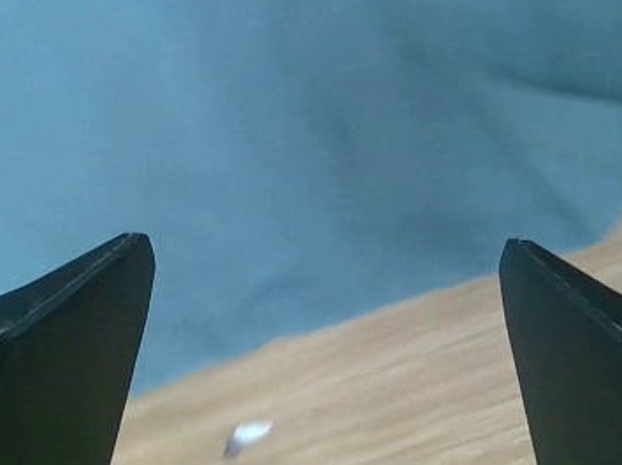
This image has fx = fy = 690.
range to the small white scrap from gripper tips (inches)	6
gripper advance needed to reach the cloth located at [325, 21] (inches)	4
